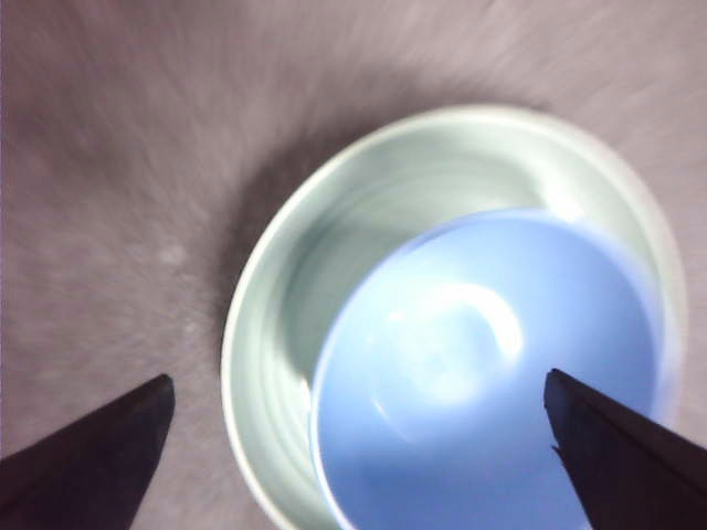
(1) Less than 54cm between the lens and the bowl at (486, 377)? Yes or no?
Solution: Yes
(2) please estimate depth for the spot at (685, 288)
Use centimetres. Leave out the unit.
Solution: 25.7
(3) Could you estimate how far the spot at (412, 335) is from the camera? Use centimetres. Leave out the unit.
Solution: 22.2
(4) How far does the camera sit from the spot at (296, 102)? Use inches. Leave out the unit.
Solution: 8.0
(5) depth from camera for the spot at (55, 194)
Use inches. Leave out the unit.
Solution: 7.5
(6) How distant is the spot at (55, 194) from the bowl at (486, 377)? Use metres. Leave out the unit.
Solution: 0.195
